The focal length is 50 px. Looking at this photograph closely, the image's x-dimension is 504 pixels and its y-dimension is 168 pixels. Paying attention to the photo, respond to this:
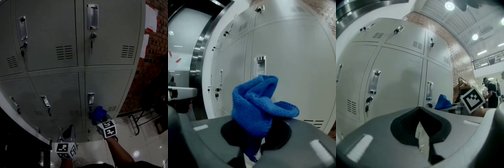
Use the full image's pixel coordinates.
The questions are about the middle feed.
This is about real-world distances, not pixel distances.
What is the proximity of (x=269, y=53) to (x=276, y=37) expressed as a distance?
0.194 ft

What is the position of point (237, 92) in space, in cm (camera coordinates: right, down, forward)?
(-1.9, 1.0, 6.5)

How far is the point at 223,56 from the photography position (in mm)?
319

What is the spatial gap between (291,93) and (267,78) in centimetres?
7.8

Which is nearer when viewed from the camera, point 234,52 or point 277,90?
point 277,90

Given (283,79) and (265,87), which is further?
(283,79)

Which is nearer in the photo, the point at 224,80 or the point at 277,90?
the point at 277,90

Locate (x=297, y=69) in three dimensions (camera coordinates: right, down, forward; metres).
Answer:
(0.105, -0.034, 0.092)

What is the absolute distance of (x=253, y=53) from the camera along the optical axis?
16.7 cm

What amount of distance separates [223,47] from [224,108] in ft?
1.478

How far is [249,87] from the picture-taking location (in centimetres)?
7.0

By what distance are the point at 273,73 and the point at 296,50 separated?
86 mm

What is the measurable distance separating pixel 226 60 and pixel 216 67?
0.197 metres

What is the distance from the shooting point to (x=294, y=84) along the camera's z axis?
98mm

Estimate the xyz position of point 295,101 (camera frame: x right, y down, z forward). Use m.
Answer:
(0.103, 0.042, 0.095)

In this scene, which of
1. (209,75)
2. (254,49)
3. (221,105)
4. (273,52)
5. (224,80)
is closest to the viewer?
(273,52)

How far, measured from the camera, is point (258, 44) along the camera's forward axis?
15.4cm

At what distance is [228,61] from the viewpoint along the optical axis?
10.76 inches

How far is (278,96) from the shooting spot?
0.397 feet

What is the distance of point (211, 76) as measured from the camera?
19.99 inches

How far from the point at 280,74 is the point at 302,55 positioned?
0.074m

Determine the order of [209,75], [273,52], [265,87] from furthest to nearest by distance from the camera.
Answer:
1. [209,75]
2. [273,52]
3. [265,87]

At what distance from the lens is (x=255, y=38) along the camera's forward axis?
0.163 metres
